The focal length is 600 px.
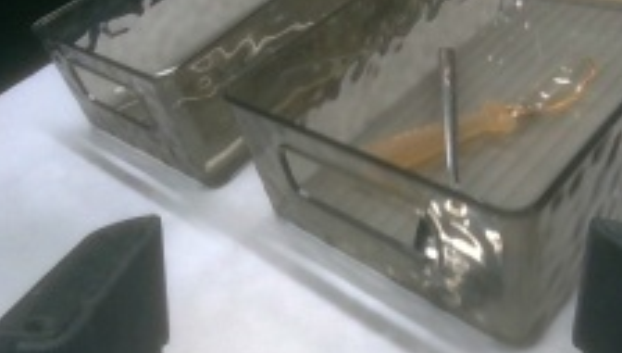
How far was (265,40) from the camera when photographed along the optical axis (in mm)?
336

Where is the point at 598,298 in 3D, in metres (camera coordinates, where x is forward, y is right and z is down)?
(0.090, 0.044, 0.019)

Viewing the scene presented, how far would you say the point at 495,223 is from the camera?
181 millimetres

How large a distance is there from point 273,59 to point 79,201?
0.165m

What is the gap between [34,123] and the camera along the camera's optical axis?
0.456 m

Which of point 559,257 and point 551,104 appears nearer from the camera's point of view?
point 559,257

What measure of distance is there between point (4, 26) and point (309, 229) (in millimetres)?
463

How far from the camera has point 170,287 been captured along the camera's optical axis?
29.6 centimetres

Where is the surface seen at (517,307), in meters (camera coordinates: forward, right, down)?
(0.208, 0.072, 0.046)

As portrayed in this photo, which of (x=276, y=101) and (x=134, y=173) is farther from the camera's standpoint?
(x=134, y=173)

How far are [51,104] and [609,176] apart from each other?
40.6cm

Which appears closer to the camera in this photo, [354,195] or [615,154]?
[615,154]

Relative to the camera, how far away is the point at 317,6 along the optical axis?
0.358m

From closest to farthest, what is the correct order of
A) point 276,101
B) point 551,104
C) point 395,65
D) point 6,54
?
point 276,101 → point 551,104 → point 395,65 → point 6,54

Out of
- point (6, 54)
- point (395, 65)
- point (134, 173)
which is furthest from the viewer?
point (6, 54)

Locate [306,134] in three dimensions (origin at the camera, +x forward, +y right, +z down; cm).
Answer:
(23.2, -0.2, -1.6)

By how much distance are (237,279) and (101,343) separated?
8.96 inches

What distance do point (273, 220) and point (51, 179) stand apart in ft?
0.565

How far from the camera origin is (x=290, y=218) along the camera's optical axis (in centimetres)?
30.5

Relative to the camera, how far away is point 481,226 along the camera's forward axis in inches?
7.38

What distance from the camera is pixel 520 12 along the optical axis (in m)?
0.400

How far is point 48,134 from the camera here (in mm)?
439

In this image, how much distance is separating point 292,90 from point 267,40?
51 millimetres
